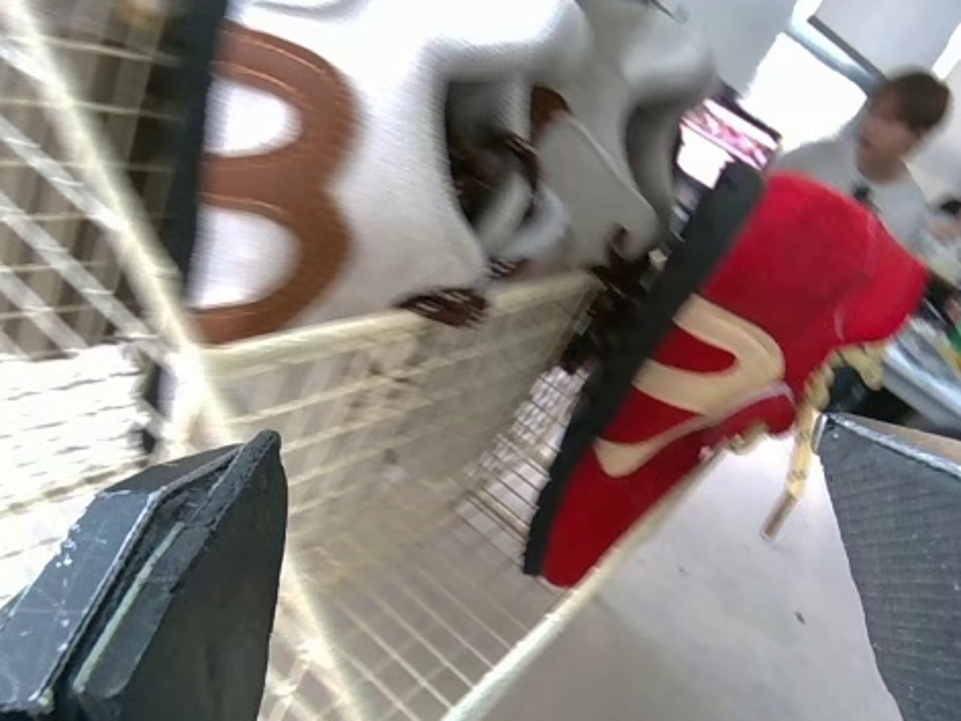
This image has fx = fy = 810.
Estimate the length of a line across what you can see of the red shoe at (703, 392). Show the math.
Physical size ≈ 16.5 cm
Opposite edges: (558, 584), (849, 203)
Size in pixels = sqrt((849 - 558)^2 + (584 - 203)^2) = 479 px
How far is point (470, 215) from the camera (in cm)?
18.2
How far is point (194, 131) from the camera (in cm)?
16.0
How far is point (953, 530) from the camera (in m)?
0.07
